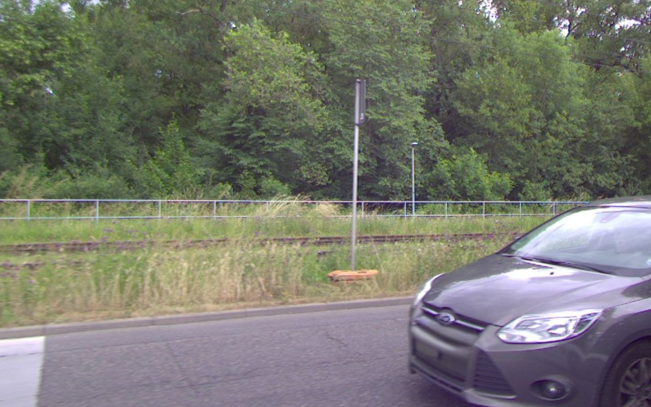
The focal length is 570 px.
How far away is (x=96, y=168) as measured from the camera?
2832 cm

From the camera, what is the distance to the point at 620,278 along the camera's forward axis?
3500mm

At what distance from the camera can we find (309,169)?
105 ft

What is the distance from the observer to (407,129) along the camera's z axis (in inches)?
1097

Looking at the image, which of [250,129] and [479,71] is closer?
[250,129]

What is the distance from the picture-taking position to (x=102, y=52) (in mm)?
39473

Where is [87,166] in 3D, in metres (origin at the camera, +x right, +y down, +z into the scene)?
(-11.17, -1.72, 28.27)

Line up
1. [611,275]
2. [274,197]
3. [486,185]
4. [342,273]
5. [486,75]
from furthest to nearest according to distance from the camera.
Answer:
[486,75]
[486,185]
[274,197]
[342,273]
[611,275]

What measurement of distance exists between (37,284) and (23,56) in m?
21.3

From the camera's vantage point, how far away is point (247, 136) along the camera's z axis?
2878 cm

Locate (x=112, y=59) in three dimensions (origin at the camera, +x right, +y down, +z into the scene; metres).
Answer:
(-14.42, -9.43, 40.37)

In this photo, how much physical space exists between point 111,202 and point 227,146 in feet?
20.4

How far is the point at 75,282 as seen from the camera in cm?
689

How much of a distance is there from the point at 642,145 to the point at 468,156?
15422 mm

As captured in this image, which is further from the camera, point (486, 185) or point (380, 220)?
point (486, 185)

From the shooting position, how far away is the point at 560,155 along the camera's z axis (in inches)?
1351

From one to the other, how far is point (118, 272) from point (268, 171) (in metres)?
23.8

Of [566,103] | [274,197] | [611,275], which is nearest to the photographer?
[611,275]

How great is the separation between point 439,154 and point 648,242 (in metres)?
30.0

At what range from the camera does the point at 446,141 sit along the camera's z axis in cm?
3111

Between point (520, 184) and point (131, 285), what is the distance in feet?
93.7

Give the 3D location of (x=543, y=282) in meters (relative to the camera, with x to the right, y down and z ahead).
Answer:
(1.41, 0.49, 3.62)

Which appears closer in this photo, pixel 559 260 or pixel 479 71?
pixel 559 260
